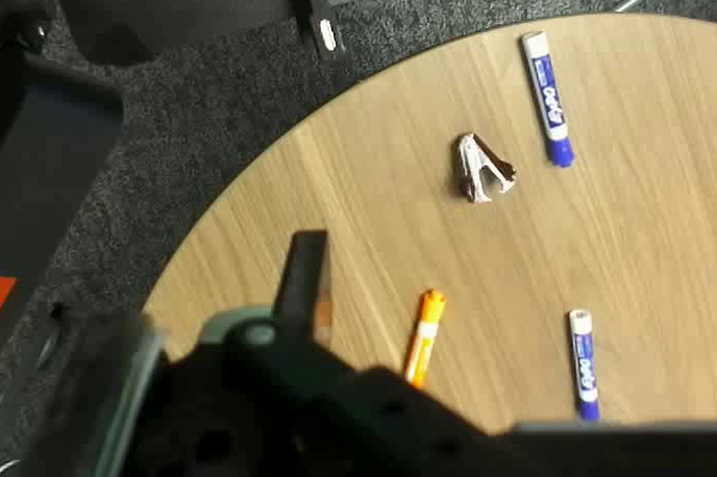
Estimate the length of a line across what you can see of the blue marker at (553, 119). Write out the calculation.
Physical size ≈ 11.8 cm
Edges: (532, 34), (565, 167)
Apparent size = √((565 − 532)² + (167 − 34)²) = 137 px
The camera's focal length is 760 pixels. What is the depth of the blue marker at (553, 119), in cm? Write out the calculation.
Depth = focal length × physical size / apparent size = 760 × 11.8 / 137 = 65.5 cm
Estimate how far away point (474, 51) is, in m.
0.635
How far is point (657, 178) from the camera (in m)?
0.698
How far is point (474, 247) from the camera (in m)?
0.682
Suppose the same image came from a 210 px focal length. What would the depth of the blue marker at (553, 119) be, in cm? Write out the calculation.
Depth = focal length × physical size / apparent size = 210 × 11.8 / 137 = 18.1 cm
